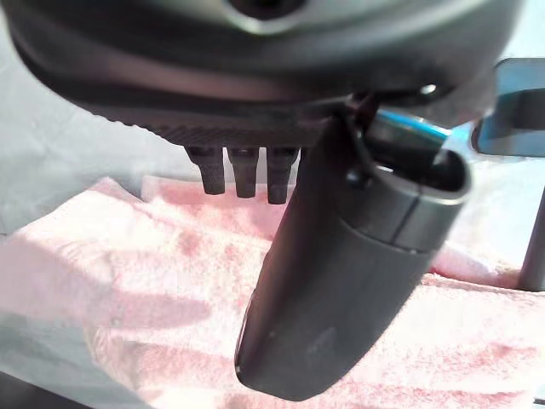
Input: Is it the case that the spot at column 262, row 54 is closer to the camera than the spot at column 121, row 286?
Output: Yes.
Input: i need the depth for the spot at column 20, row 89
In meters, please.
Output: 0.252
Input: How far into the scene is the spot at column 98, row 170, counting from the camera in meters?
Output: 0.256
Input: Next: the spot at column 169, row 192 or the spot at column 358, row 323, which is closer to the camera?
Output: spot at column 358, row 323
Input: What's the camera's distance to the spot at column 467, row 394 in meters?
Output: 0.143
